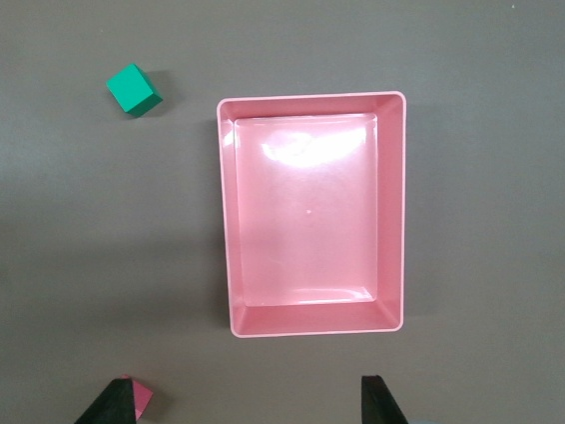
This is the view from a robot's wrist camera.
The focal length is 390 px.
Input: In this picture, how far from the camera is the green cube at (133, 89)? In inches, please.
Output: 21.1
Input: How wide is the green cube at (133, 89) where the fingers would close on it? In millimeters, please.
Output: 54
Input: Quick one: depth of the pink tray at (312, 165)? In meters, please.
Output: 0.602
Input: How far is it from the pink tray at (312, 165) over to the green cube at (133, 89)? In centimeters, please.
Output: 28.1
